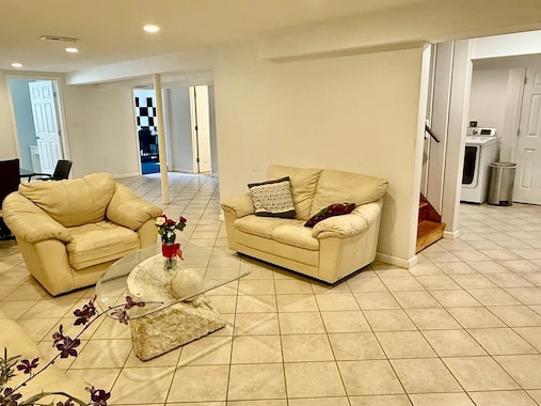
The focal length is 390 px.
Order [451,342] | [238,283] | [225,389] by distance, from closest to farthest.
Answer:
[225,389]
[451,342]
[238,283]

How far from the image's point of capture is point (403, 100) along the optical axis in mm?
3483

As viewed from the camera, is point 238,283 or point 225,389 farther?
point 238,283

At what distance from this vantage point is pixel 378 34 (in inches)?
130

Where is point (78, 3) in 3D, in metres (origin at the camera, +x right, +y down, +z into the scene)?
(-1.43, -1.48, 2.97)

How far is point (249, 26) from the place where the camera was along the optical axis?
3.79 metres

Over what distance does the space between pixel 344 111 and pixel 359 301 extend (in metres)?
1.87

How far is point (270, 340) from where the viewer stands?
101 inches

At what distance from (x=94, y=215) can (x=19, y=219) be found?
719 millimetres

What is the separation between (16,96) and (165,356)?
8515 millimetres

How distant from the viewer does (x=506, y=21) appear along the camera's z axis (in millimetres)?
2705

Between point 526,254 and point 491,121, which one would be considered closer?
point 526,254

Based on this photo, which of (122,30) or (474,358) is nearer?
(474,358)

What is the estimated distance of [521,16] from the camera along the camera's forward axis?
2642 millimetres

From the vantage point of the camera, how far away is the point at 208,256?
304cm

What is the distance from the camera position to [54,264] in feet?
10.1

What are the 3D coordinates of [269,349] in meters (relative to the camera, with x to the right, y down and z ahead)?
(-0.01, 0.92, 2.47)

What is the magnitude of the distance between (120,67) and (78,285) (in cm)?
441

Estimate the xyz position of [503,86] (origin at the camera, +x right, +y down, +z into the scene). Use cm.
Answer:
(370, -186, 623)

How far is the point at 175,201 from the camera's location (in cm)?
661

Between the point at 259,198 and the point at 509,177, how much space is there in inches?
173

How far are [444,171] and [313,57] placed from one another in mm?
1985

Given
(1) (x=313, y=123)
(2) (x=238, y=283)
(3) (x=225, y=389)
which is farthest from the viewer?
(1) (x=313, y=123)
